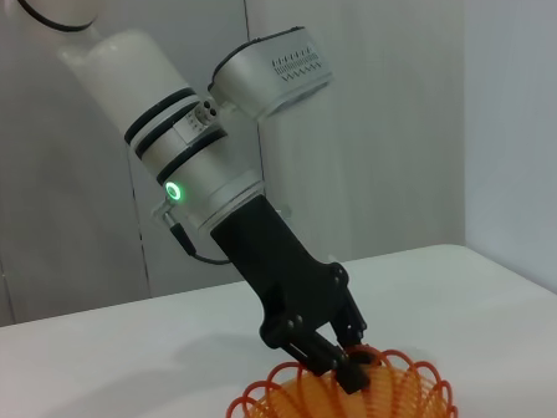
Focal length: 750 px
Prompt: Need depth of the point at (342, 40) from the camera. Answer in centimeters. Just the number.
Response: 121.6

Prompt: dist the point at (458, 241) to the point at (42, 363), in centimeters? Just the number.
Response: 50.4

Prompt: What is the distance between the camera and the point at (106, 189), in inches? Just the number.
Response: 64.7

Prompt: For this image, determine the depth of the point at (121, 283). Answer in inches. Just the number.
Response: 67.7

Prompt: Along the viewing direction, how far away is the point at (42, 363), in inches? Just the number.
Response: 26.1

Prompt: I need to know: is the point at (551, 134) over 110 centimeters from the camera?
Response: no

